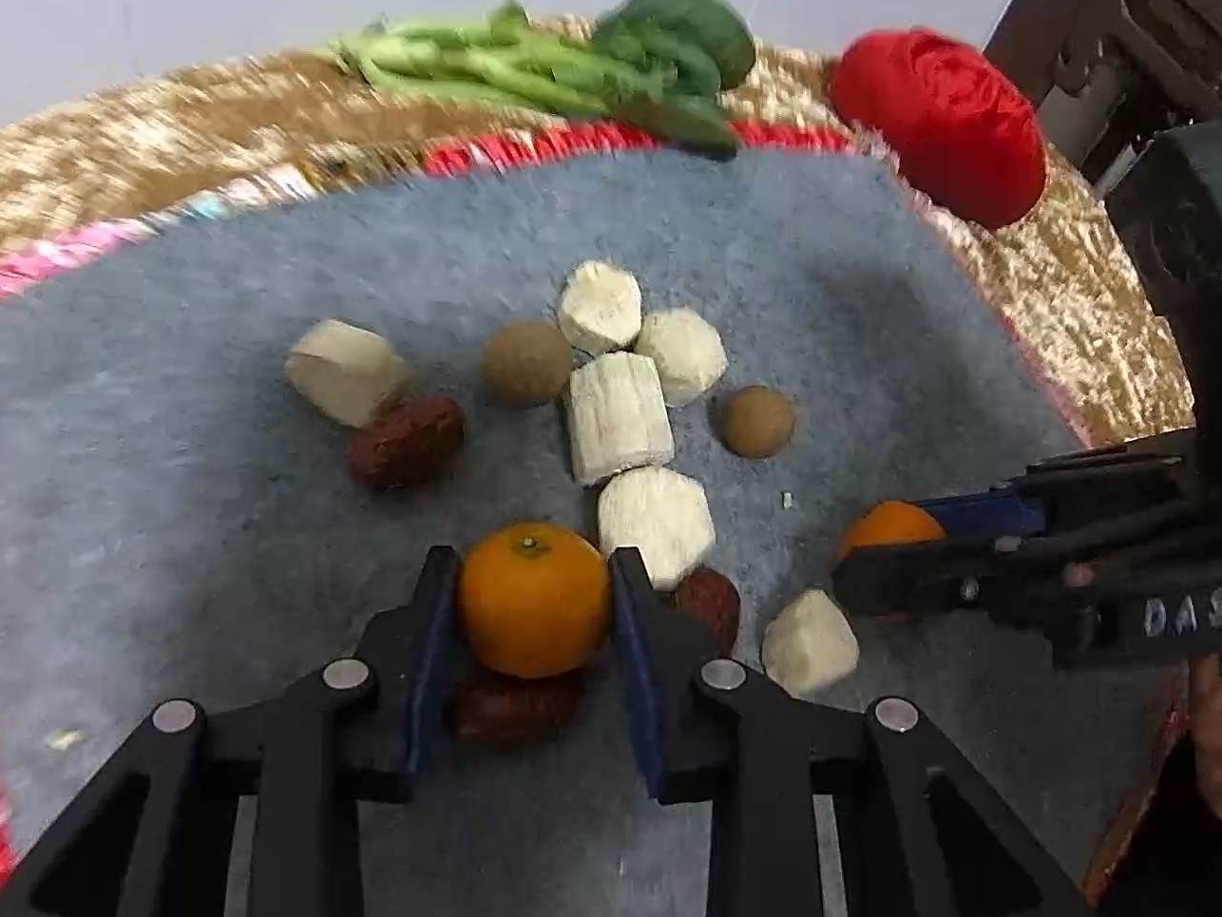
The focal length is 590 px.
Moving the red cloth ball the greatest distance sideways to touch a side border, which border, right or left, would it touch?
Left
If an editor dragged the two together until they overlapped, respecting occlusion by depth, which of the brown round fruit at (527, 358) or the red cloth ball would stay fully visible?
The brown round fruit
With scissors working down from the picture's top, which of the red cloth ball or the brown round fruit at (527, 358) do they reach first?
The red cloth ball
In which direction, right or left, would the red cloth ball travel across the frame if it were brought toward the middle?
Left
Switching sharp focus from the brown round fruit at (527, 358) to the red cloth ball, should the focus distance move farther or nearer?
Farther
